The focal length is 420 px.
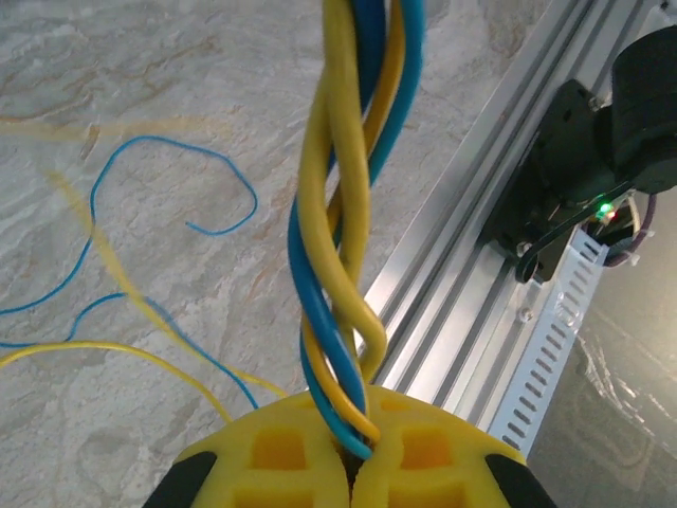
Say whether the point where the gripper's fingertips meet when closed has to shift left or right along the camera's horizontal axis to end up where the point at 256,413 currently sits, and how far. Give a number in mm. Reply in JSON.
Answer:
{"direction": "left", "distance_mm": 17}

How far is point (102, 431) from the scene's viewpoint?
22.2 cm

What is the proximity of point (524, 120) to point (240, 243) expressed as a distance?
0.28 m

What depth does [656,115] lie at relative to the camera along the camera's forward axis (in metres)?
0.24

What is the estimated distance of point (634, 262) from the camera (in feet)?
1.25

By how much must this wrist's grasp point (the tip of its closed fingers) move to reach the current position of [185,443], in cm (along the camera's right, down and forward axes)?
(-9.1, 7.3, 14.1)

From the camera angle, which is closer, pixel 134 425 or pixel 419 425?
pixel 419 425

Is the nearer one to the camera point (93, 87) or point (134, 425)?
point (134, 425)

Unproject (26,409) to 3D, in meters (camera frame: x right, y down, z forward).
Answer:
(-0.165, 0.080, 0.213)

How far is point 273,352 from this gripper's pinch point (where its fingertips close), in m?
0.17

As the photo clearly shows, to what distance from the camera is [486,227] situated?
334 mm

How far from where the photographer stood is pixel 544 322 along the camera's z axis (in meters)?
0.33

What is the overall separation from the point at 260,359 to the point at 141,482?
0.295 feet

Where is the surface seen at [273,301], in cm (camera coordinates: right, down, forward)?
(-4.5, 3.0, 26.6)

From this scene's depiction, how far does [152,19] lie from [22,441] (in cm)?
26.4

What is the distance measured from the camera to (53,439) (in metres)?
0.21

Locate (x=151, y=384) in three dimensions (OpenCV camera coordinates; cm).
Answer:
(-10.9, 7.4, 23.4)

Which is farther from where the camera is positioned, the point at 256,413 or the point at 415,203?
the point at 415,203

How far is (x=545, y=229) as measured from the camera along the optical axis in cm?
33.9

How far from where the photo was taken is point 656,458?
34.3cm

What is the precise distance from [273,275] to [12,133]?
0.17m

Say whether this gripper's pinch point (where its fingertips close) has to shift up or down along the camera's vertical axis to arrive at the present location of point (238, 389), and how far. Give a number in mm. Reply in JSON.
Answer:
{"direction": "down", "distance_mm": 46}

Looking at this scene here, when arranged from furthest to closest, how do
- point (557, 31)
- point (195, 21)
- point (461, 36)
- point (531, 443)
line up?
point (557, 31) > point (461, 36) > point (531, 443) > point (195, 21)

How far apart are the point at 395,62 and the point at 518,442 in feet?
1.07

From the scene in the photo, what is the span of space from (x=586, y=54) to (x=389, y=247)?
1.030ft

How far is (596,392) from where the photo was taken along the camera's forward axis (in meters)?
0.34

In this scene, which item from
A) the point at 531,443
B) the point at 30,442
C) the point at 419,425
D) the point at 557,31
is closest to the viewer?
the point at 419,425
